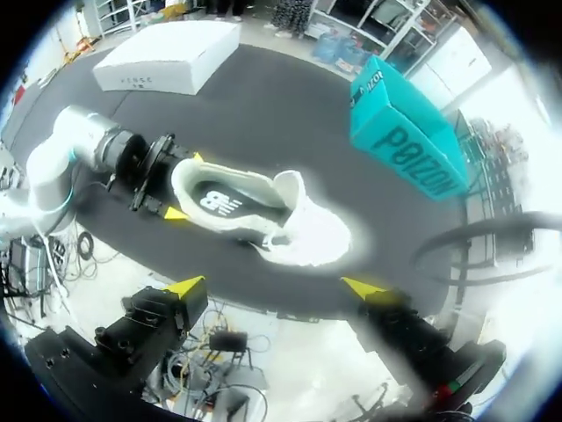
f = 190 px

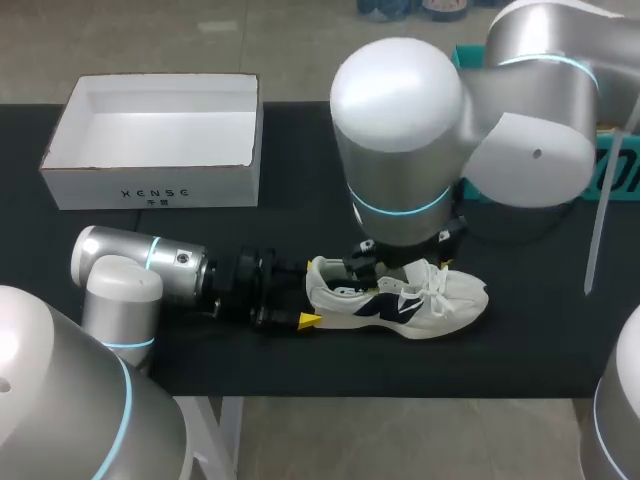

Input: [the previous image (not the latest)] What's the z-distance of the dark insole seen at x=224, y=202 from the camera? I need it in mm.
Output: Approx. 272 millimeters.
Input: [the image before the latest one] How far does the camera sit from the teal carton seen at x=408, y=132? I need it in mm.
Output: Approx. 295 millimeters.
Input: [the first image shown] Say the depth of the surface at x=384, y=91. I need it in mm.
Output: Approx. 275 millimeters.
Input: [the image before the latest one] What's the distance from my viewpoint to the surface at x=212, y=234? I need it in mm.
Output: Approx. 296 millimeters.
